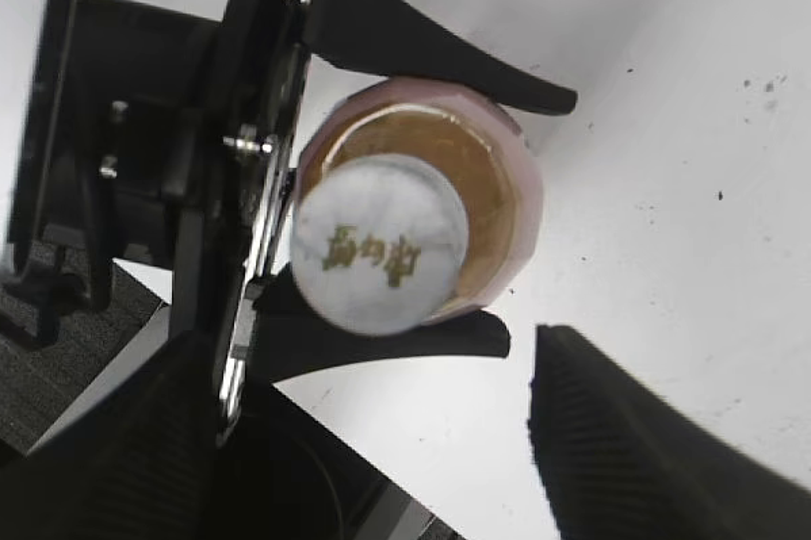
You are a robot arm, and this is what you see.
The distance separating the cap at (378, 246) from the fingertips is 1.2 inches.
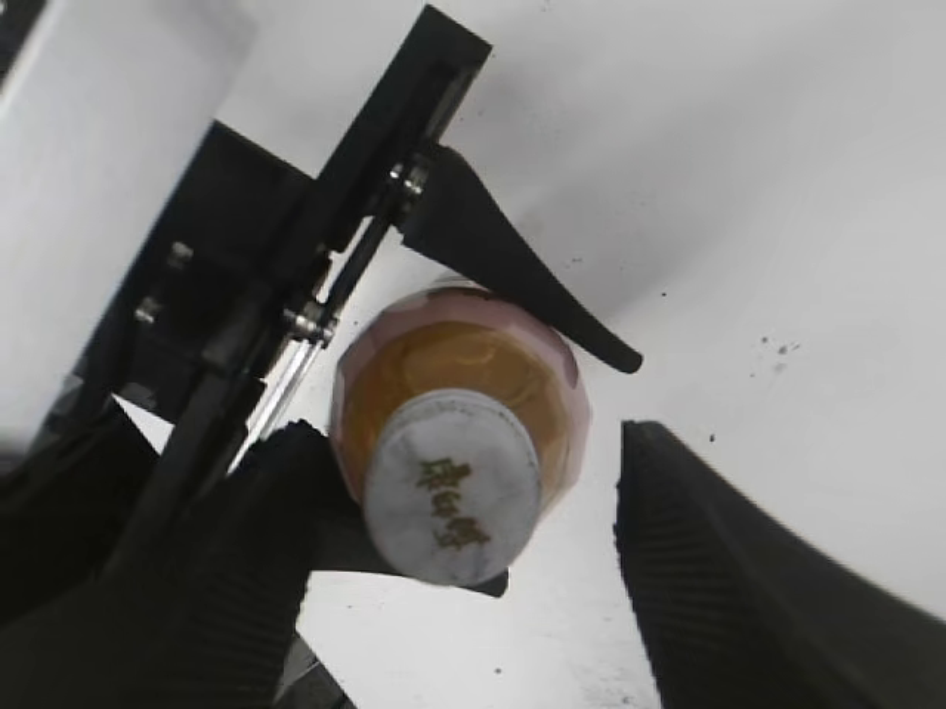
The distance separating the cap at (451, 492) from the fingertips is 0.6 inches.
